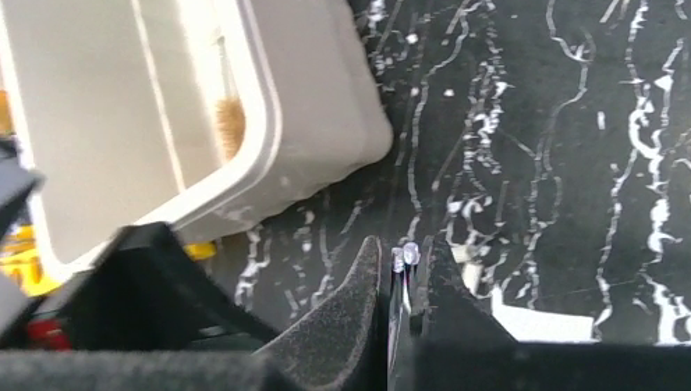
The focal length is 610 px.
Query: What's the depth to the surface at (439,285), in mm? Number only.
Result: 107
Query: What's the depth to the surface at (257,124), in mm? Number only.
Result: 289
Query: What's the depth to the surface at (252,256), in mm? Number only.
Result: 505
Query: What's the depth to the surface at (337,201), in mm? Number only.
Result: 448
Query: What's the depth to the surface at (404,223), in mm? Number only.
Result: 411
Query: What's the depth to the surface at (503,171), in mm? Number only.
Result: 363
